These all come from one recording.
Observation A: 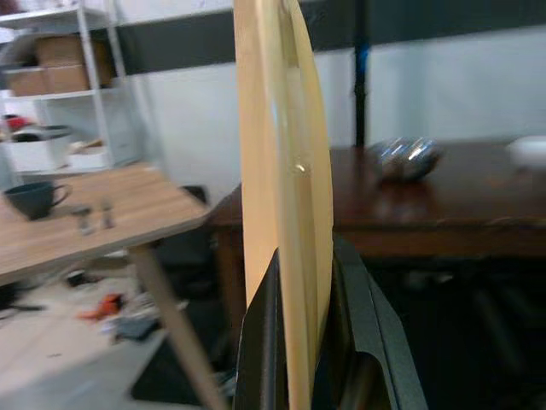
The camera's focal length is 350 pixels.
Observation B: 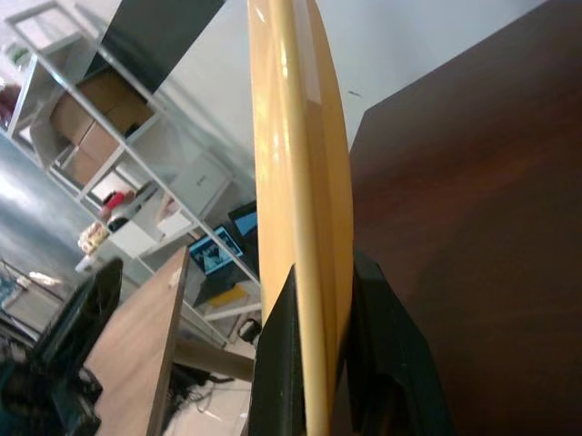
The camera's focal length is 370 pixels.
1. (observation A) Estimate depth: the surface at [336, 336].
The depth of the surface at [336, 336] is 7.3 cm.
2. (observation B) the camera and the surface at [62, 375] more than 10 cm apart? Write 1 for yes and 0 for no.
1
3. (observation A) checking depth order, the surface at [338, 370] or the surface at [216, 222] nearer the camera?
Between the surface at [338, 370] and the surface at [216, 222], the one that comes first in depth is the surface at [338, 370].
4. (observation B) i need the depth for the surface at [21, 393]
The surface at [21, 393] lies at roughly 22.6 cm from the camera.
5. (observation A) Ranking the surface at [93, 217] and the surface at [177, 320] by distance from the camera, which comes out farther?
Of the surface at [93, 217] and the surface at [177, 320], the one with the larger depth is the surface at [177, 320].
